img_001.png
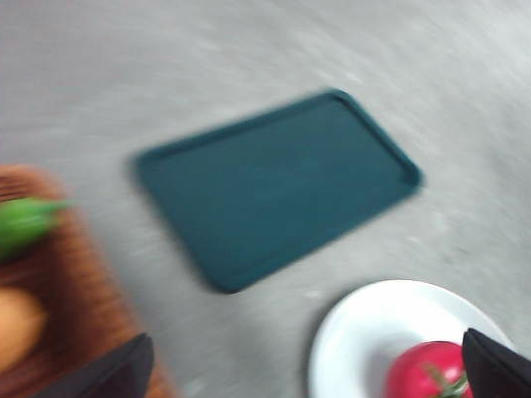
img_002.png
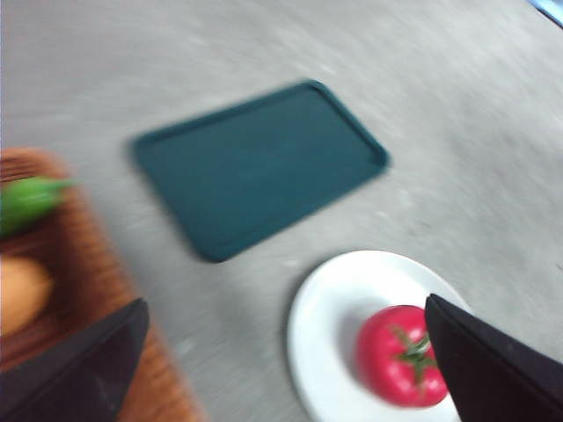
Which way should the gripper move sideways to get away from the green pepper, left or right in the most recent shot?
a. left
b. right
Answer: b
